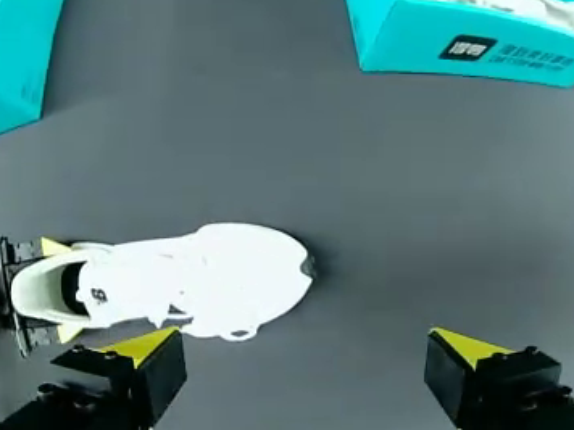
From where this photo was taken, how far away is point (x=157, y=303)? 262mm
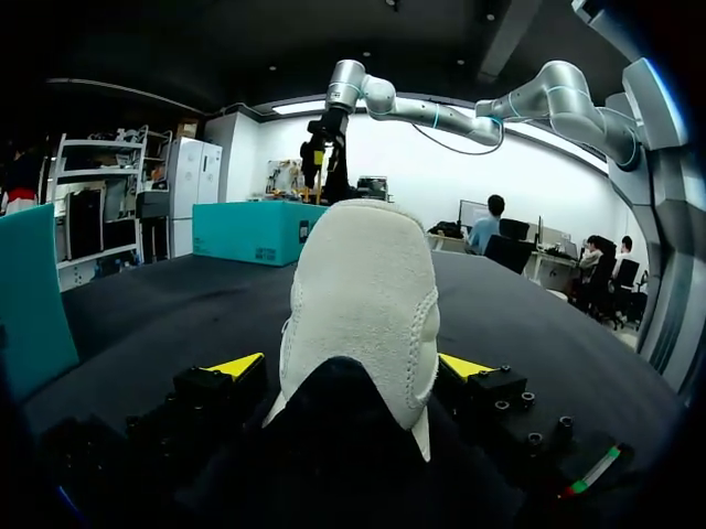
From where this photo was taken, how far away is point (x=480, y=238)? 2063mm
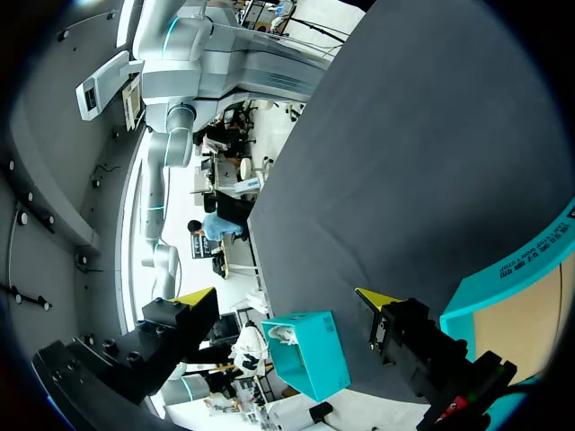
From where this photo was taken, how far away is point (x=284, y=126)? 2343mm
